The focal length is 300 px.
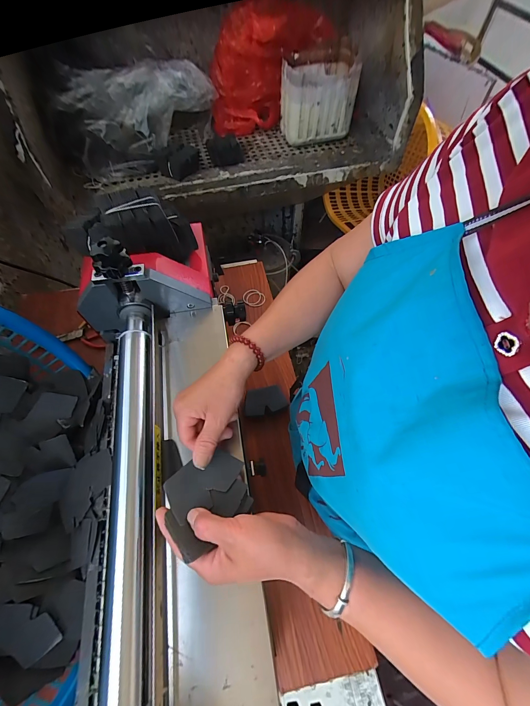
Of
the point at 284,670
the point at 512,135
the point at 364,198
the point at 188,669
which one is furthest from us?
the point at 364,198

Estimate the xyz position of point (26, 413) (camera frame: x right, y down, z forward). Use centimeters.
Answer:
(-37.8, 9.7, 47.1)

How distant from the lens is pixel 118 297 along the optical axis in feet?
1.450

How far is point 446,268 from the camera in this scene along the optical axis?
18.1cm

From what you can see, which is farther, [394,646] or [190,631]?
[190,631]

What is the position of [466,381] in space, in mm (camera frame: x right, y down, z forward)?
(110, 16, 163)

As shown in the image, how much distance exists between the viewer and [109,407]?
45.6cm

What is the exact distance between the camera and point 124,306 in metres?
0.441

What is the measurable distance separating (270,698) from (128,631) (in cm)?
14.6

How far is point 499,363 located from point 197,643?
1.195ft

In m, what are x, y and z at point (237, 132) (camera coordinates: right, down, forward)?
(-0.090, -0.711, 0.958)

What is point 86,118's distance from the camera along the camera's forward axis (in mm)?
799

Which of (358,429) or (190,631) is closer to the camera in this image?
(358,429)

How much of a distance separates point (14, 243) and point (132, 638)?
0.958 meters

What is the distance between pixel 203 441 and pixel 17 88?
1.016 m

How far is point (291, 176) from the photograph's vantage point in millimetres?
835

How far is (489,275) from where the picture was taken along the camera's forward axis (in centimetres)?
17.2

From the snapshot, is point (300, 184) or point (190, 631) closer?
point (190, 631)

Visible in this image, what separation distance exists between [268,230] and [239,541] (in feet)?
4.909

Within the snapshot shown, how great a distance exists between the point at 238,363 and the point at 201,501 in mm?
150

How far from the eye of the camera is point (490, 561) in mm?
147

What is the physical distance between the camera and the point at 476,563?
0.151 meters

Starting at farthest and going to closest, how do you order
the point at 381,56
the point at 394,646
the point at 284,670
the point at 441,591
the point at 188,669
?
the point at 381,56
the point at 284,670
the point at 188,669
the point at 394,646
the point at 441,591
